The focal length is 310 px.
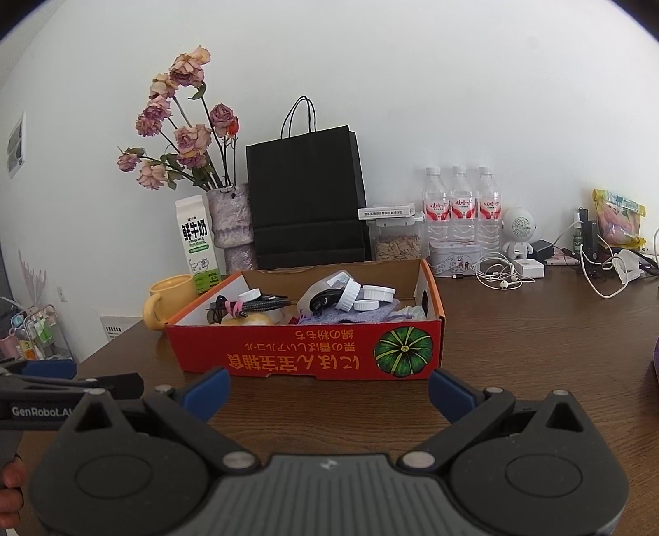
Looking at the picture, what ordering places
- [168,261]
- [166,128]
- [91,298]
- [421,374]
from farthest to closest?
[91,298] → [168,261] → [166,128] → [421,374]

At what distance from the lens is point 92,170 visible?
0.869 metres

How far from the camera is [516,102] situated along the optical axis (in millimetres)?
526

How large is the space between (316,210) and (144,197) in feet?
2.136

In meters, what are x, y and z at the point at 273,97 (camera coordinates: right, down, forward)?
(-0.147, -0.516, 0.660)

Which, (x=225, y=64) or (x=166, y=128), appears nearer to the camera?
(x=225, y=64)

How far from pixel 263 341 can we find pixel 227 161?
0.629 m

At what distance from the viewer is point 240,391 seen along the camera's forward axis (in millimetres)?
322

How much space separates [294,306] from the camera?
1.781 ft

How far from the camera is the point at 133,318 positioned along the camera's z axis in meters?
1.058

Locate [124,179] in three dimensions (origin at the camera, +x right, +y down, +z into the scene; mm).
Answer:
(-728, -419, 847)

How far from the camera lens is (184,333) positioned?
0.340 meters

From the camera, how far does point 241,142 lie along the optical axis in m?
0.721

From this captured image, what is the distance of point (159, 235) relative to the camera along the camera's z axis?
890mm

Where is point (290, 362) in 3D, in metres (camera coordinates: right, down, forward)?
(-0.042, 0.069, 0.325)

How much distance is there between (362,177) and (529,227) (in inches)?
15.74

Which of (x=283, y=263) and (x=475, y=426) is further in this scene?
(x=283, y=263)

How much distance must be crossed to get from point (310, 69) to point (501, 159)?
0.519 m

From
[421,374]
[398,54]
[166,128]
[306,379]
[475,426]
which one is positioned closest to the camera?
[475,426]

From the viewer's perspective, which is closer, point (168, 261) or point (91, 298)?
point (168, 261)

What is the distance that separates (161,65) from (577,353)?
49.54 inches

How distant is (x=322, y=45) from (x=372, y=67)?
14.6 centimetres

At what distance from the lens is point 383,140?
0.647 m
